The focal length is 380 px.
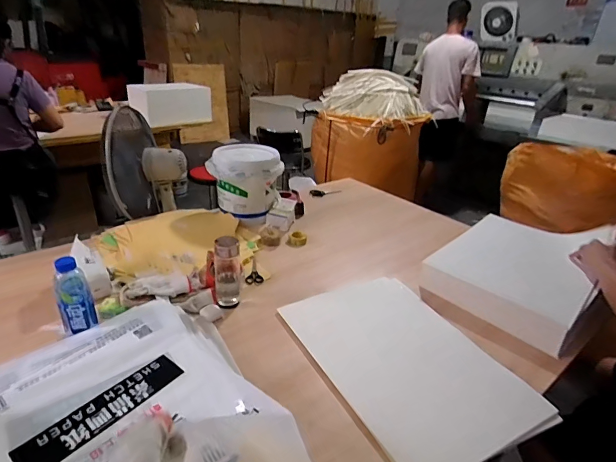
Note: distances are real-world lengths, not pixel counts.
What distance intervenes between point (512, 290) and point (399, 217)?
19.40 inches

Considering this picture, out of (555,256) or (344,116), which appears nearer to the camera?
(555,256)

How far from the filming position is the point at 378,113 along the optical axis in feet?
7.708

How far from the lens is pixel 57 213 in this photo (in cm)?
223.0

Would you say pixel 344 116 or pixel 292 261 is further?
pixel 344 116

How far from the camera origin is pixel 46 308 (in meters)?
0.918

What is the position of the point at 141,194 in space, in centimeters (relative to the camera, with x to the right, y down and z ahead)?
(-62.5, -13.7, 139.7)

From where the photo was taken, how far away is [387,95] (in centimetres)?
238.2

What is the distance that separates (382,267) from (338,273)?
124 millimetres

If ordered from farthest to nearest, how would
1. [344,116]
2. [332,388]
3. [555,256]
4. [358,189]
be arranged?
[344,116] > [358,189] > [555,256] > [332,388]

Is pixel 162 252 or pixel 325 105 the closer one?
pixel 162 252

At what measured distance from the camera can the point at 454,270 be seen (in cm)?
156.7

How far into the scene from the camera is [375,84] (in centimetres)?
245.9

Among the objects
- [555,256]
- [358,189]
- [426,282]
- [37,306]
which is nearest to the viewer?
[37,306]

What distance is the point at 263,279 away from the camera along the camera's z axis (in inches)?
43.46

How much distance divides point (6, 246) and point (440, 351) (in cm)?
230.0

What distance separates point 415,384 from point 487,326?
23.1 cm

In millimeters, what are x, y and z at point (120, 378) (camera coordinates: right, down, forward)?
(-353, 276, 696)

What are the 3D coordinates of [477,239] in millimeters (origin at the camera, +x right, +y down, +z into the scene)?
(620, 30, 1456)

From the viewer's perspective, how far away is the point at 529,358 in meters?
0.905

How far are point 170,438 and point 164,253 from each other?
760mm

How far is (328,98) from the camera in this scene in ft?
8.352

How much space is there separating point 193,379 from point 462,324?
66.6 centimetres
